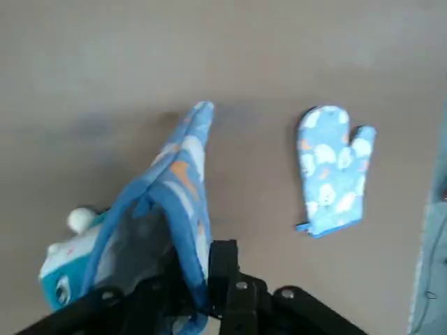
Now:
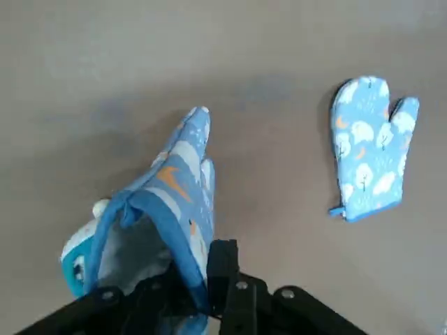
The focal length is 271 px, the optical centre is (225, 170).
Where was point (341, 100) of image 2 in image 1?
[306, 125]
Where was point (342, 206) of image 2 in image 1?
[308, 222]
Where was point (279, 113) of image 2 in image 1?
[250, 134]
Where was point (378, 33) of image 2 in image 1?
[338, 70]
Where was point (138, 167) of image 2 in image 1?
[116, 178]
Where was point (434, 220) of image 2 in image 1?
[391, 239]
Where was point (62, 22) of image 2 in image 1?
[54, 42]
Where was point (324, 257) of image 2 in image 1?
[291, 271]
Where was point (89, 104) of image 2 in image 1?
[73, 116]
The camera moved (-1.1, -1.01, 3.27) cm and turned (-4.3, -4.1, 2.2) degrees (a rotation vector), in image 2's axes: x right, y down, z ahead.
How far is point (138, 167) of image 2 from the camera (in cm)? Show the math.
In image 1: (116, 178)
Lens distortion: small
Without the rotation = (116, 178) rotated by (4.3, 4.1, -2.2) degrees = (138, 161)
Parallax in y = 161 - 167 = -6 px, too small to triangulate
Depth ~ 39.1 cm
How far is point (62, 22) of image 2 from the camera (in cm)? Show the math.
In image 1: (54, 42)
Lens distortion: small
Without the rotation = (54, 42) rotated by (4.3, 4.1, -2.2) degrees = (69, 29)
Parallax in x = 69 - 62 = 7 px, too small to triangulate
Depth ~ 31.1 cm
